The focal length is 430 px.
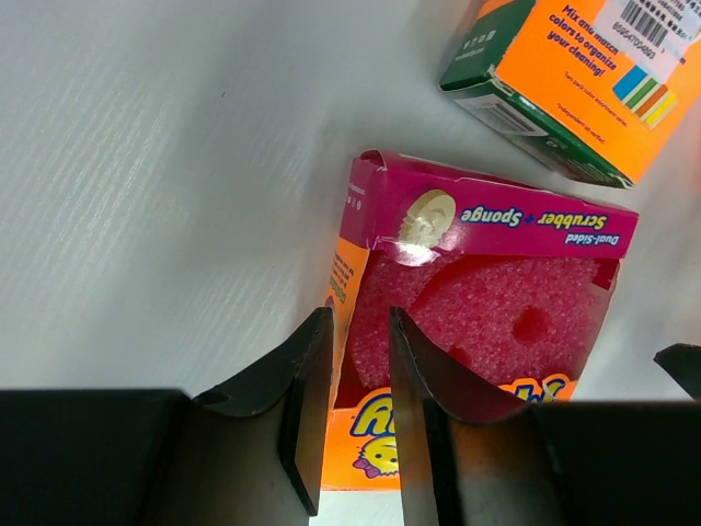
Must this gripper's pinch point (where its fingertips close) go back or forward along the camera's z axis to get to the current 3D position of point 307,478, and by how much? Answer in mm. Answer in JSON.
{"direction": "back", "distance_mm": 67}

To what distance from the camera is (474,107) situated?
0.522ft

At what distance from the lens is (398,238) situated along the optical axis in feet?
0.427

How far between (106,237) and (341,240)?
0.086 m

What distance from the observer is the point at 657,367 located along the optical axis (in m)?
0.238

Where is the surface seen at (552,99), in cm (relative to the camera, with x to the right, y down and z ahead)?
(6.0, -5.0, 12.9)

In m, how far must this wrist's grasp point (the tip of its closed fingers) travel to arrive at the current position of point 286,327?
0.044

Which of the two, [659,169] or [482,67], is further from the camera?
[659,169]

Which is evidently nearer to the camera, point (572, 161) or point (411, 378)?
point (411, 378)

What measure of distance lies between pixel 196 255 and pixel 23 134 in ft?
0.222

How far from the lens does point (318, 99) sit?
158mm

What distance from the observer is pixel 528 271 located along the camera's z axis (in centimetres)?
14.7

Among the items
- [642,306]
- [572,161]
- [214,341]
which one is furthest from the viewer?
[642,306]

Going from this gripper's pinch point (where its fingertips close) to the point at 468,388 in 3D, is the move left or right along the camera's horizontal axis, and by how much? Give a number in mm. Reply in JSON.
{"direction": "right", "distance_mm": 20}

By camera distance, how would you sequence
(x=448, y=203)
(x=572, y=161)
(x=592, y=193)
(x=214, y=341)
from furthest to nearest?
1. (x=592, y=193)
2. (x=214, y=341)
3. (x=572, y=161)
4. (x=448, y=203)

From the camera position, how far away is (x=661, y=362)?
185 millimetres

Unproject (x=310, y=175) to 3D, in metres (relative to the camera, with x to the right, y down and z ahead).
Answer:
(-0.018, -0.034, 0.165)

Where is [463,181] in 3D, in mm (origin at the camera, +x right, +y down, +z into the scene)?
(33, -25, 129)

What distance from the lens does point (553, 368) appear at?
16.4cm

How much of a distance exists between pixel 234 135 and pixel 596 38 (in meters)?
0.121

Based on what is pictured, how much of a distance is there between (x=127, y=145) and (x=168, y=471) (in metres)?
0.145

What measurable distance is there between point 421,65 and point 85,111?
0.120 metres

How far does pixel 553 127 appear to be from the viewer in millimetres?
134

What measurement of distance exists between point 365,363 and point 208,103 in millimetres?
106

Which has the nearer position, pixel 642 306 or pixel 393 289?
pixel 393 289

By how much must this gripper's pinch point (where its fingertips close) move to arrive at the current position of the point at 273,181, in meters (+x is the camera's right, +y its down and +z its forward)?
(-0.032, -0.050, 0.014)

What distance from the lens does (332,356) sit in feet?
0.442
